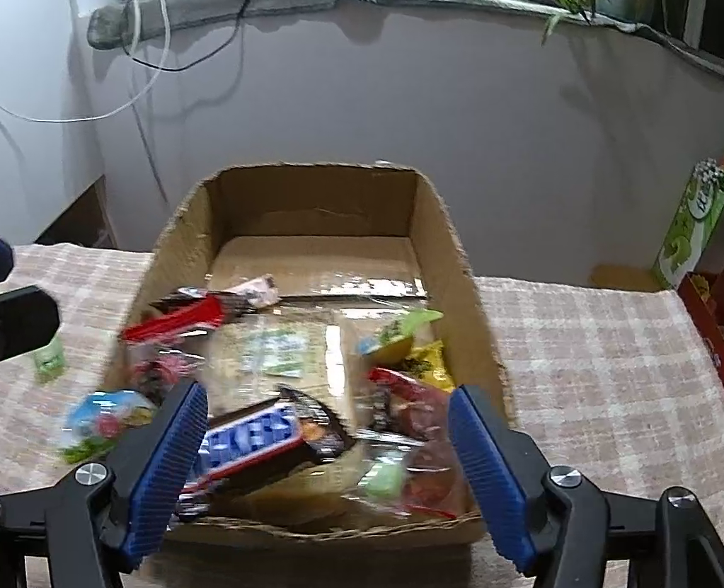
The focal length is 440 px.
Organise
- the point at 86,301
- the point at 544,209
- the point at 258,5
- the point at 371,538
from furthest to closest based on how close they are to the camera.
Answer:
the point at 544,209, the point at 258,5, the point at 86,301, the point at 371,538

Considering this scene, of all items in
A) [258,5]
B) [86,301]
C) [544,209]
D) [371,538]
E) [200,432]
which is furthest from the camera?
[544,209]

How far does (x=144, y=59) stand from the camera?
21.99 inches

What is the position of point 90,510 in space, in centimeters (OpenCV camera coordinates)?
(-4.7, 3.9, 6.0)

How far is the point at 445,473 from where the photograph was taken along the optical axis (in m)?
0.169

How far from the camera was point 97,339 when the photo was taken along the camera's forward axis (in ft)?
0.840

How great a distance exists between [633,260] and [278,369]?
0.792 meters

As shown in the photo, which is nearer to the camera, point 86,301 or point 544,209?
point 86,301

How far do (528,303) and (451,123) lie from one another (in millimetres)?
404

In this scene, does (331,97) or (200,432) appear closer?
(200,432)

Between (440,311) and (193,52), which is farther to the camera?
(193,52)

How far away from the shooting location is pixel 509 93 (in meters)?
0.572

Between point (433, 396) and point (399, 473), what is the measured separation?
0.156ft

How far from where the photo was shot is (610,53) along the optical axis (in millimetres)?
505

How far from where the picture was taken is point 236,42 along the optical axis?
0.552 metres

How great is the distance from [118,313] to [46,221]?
468 millimetres

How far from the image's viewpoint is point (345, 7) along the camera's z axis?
20.20 inches

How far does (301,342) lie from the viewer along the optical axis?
21.4 centimetres

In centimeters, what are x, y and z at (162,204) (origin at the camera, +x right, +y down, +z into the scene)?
(-37.2, -16.7, 74.6)

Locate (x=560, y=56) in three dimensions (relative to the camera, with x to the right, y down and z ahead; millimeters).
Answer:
(299, -340, 524)

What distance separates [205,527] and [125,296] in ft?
0.725

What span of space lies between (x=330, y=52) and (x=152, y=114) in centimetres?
32.1

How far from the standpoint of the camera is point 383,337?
0.775 ft
